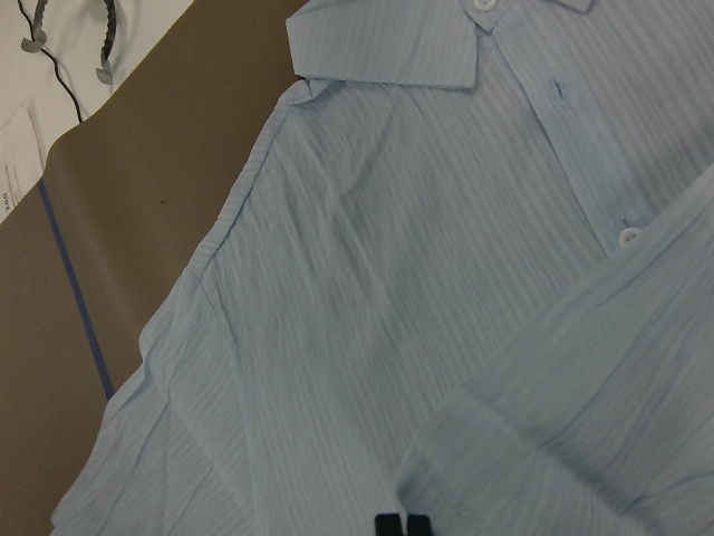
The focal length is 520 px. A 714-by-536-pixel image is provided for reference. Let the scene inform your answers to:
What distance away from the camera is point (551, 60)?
0.261m

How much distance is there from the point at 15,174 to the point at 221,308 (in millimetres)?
500

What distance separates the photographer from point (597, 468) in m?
0.219

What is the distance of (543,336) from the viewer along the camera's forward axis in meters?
0.222

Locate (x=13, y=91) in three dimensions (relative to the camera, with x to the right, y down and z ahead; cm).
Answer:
(-46.8, -23.8, 69.7)

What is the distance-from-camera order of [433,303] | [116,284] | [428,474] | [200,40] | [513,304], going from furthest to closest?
[116,284] > [200,40] > [433,303] > [513,304] > [428,474]

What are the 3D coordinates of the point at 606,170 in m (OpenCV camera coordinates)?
(0.118, -0.046, 0.245)

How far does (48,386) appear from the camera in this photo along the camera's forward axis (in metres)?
0.445

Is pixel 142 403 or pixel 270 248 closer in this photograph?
pixel 270 248

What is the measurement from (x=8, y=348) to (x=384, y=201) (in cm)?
40.0

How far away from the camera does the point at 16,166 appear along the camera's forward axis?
2.212 ft

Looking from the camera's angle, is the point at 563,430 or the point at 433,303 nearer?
the point at 563,430

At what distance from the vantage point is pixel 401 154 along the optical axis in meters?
0.299

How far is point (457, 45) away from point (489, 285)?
134 millimetres

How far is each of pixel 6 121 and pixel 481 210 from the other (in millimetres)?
708

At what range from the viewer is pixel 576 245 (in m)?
0.250

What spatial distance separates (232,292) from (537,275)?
200mm

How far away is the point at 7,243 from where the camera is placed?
49.1 cm

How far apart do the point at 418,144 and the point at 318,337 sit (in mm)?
130

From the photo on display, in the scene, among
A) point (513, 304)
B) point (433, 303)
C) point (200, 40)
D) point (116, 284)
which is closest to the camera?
point (513, 304)

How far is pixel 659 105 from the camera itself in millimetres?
237

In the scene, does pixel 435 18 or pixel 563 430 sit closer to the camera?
pixel 563 430

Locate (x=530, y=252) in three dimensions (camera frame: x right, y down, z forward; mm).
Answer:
(87, -7, 260)
